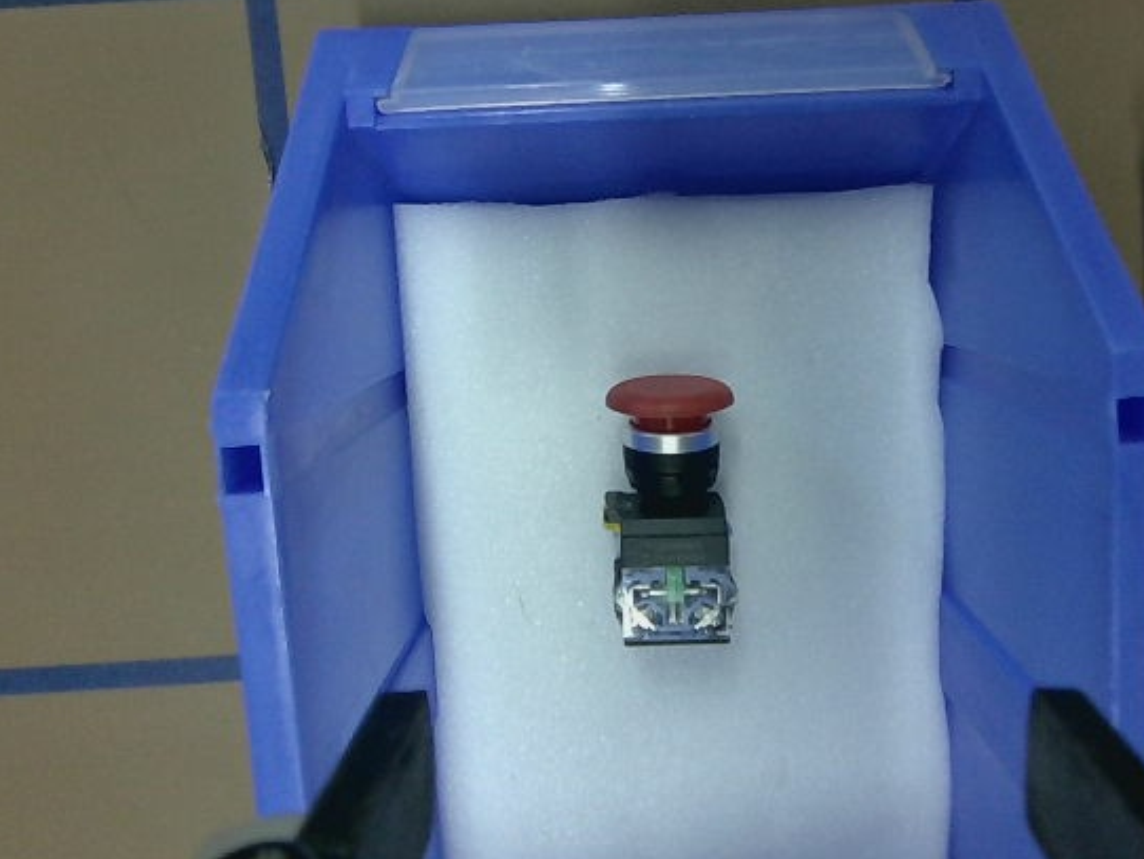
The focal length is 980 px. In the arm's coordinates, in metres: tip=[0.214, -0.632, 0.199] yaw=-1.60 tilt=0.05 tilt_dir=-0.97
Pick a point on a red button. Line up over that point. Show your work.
Red button: pixel (668, 406)
Going straight down, the gripper lands at: (690, 516)
Gap right in the picture ≈ -0.006 m
Gap up in the picture ≈ 0.034 m
Picture right, in the arm's axes = (cos(yaw), sin(yaw)) = (cos(-1.60), sin(-1.60)) = (-0.029, -1.000)
Picture up, in the arm's axes = (-sin(yaw), cos(yaw)) = (1.000, -0.029)
Move = gap right · picture right + gap up · picture up = -0.006 · (-0.029, -1.000) + 0.034 · (1.000, -0.029) = (0.034, 0.005) m
New position = tip + move = (0.214, -0.632) + (0.034, 0.005) = (0.248, -0.627) m
Distance to move = √(0.034² + 0.005²) = 0.034 m
Lined up to begin with (within 0.02 m)? 0.034 ≥ 0.02, so no
